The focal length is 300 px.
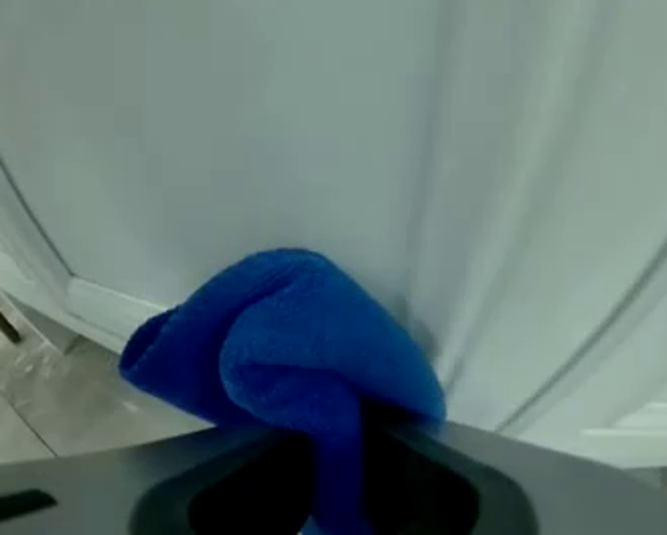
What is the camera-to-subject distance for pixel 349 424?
93mm

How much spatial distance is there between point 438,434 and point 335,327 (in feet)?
0.144

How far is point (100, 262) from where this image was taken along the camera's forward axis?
0.131 meters

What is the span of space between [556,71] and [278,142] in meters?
0.052

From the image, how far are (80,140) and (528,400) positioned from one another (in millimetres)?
182

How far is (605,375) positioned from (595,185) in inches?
2.94

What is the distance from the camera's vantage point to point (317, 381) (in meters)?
0.091

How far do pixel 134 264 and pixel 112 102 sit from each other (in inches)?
2.90

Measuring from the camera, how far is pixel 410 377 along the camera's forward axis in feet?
0.317

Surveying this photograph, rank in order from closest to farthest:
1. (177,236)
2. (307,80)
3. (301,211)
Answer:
1. (307,80)
2. (301,211)
3. (177,236)

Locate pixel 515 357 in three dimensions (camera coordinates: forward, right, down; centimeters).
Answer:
(8.4, 5.7, 2.8)

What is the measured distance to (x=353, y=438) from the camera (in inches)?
3.71

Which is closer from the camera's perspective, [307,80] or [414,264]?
[307,80]

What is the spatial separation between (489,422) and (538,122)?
125mm

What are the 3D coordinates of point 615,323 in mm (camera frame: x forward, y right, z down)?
(63, 75, 15)

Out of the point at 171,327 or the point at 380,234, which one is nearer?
the point at 380,234

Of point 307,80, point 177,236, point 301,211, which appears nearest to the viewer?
point 307,80

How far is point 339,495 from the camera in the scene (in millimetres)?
95

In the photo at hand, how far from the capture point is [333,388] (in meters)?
0.092

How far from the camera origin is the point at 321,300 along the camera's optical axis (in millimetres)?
94

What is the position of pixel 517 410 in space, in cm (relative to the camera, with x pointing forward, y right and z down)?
(10.6, 7.5, 5.9)

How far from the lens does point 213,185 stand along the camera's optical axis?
0.074 m

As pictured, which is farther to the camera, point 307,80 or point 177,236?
point 177,236
